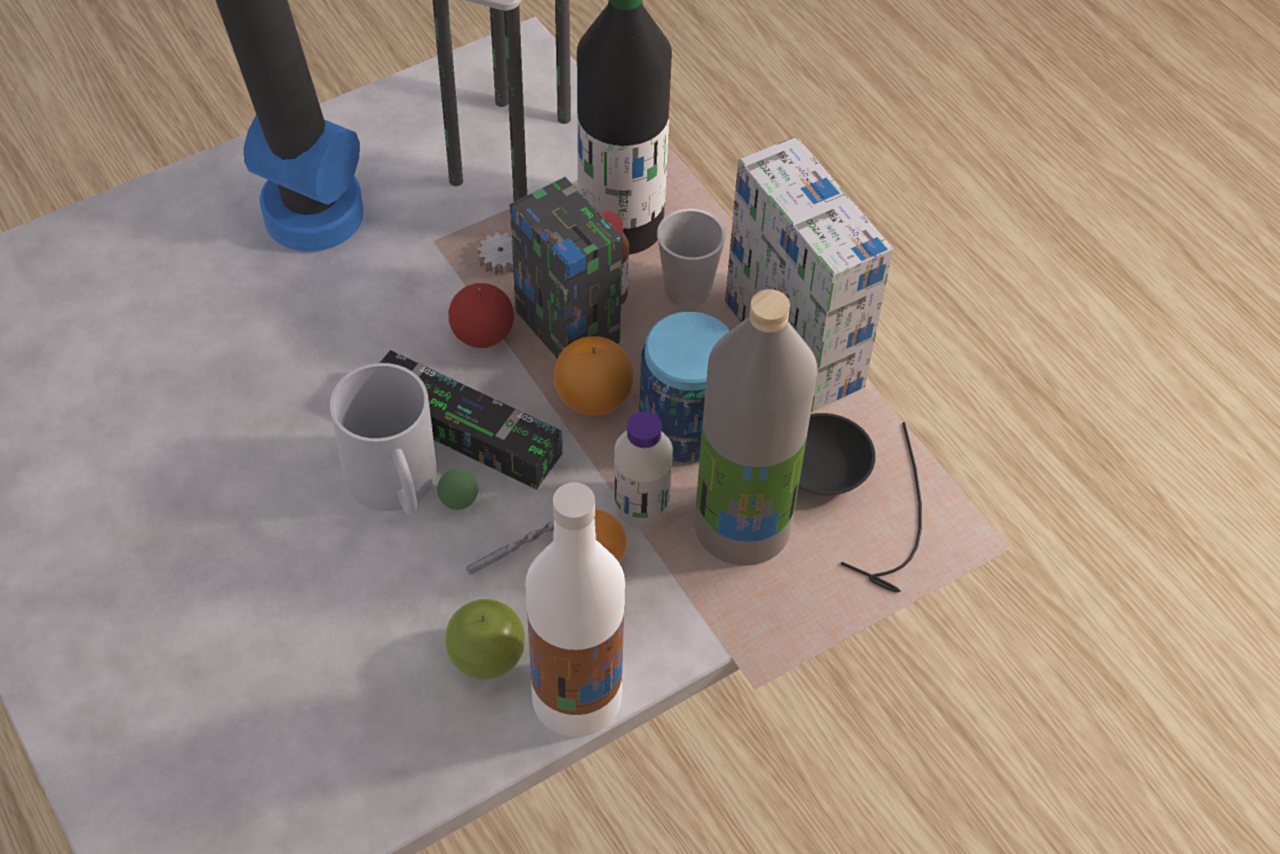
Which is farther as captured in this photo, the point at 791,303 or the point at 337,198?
the point at 337,198

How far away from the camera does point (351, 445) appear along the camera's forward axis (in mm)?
1554

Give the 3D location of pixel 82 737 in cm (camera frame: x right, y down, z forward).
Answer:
(-46.3, 25.8, 148.9)

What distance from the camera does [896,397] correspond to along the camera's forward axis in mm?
2538

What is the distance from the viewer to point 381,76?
9.507ft

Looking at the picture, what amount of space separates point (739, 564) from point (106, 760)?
1.849 feet

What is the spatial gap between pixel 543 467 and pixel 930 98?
4.896ft

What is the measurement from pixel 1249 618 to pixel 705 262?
1047 mm

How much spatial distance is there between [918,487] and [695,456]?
20.7 centimetres

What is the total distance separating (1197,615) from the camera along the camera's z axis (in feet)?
7.675

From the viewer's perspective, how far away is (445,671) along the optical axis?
1.532 metres

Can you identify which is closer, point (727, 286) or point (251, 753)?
point (251, 753)

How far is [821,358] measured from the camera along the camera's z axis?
1635 mm

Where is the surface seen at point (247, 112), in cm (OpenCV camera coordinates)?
(-62.3, -49.9, 284.3)

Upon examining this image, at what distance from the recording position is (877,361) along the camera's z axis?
8.450 feet

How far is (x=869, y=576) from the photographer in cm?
159.4

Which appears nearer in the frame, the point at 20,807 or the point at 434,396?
the point at 434,396
